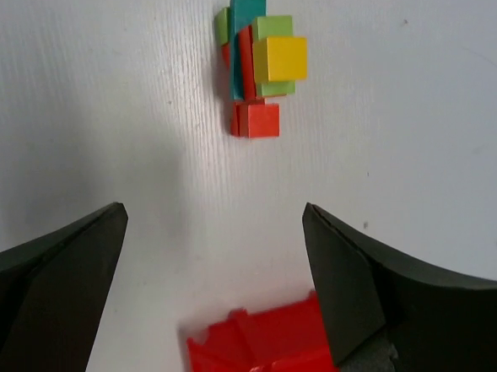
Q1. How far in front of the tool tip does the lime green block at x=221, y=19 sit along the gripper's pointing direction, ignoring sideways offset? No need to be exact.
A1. around 18 centimetres

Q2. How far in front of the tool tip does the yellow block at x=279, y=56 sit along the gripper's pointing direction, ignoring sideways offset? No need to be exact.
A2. around 9 centimetres

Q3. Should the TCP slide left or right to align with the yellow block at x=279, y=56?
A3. right

